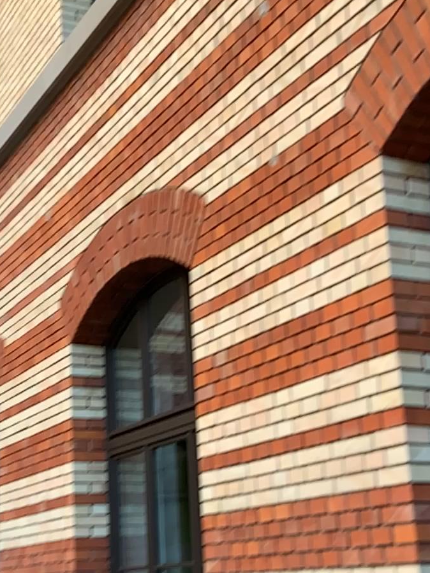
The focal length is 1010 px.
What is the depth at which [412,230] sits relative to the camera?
393 centimetres

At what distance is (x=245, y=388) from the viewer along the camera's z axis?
4626 mm

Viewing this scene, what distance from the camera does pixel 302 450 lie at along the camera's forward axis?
418 cm

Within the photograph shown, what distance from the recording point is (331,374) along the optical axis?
409 centimetres

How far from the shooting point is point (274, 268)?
4546 mm

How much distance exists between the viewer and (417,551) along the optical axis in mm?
3596

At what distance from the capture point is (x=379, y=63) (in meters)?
4.10

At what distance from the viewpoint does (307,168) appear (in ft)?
14.6

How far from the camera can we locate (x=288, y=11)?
185 inches
